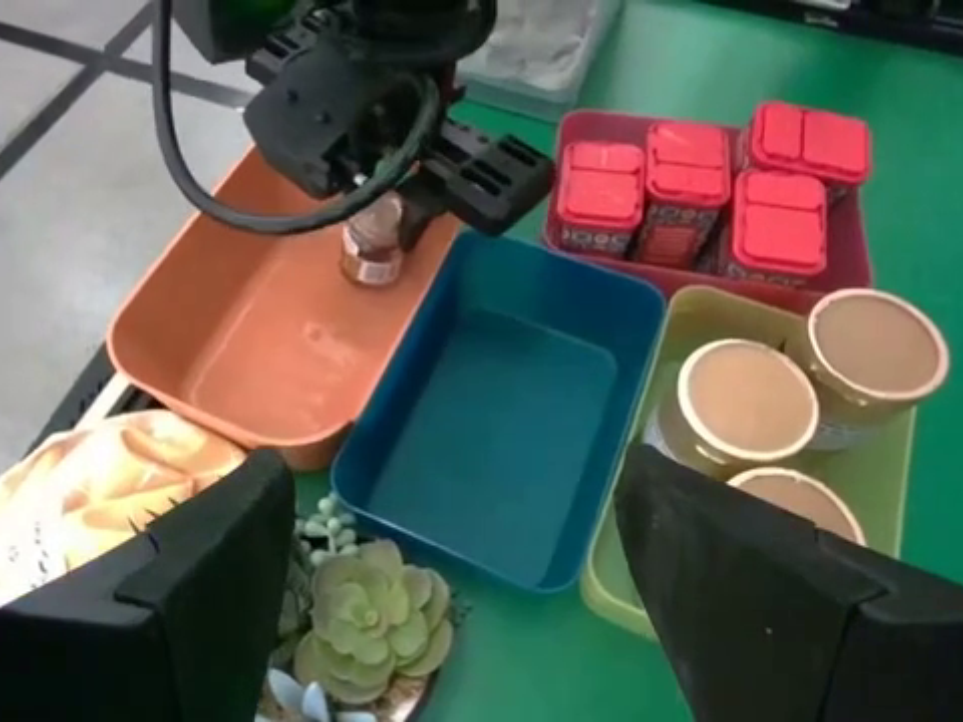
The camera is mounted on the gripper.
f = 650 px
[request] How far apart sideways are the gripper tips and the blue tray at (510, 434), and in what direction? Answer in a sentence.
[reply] Lining my fingers up with the blue tray at (510, 434) takes a sideways move of 6.5 cm to the right.
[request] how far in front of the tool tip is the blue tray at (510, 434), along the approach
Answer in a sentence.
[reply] Along the gripper's pointing direction, the blue tray at (510, 434) lies ahead of the fingertips by 28.5 cm.
